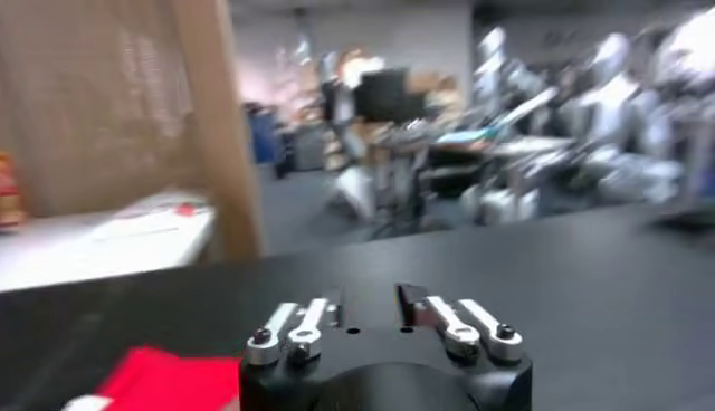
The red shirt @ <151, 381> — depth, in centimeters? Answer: Approximately 33.7 cm.
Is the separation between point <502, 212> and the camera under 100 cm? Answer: no
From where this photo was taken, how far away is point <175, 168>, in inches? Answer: Point <175, 168> sits about 52.4 in away.
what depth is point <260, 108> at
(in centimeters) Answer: 680.2 cm, roughly.
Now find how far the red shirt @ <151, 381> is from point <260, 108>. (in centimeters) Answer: Best guess: 694.8 cm.
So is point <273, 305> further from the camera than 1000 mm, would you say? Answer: no
